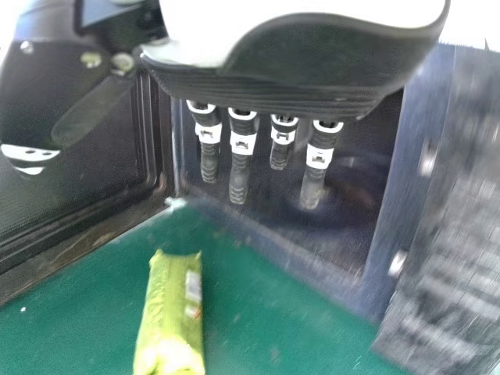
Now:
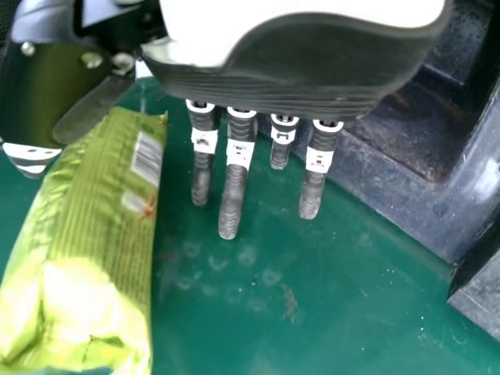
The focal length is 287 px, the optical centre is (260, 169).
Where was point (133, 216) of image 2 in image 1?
[192, 316]
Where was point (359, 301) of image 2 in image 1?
[316, 350]
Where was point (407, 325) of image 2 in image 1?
[346, 362]
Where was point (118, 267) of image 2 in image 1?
[189, 338]
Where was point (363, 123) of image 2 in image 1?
[323, 238]
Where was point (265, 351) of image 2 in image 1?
out of view
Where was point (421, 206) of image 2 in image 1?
[356, 291]
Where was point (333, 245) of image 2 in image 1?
[304, 320]
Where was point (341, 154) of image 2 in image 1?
[307, 263]
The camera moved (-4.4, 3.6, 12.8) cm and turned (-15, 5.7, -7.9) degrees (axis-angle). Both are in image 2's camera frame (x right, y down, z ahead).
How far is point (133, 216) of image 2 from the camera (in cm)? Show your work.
In image 1: (192, 316)
Lens distortion: too large to triangulate
Estimated depth ≈ 9.3 cm
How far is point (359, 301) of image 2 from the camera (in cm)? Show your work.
In image 1: (316, 350)
Lens distortion: too large to triangulate
Estimated depth ≈ 13.1 cm
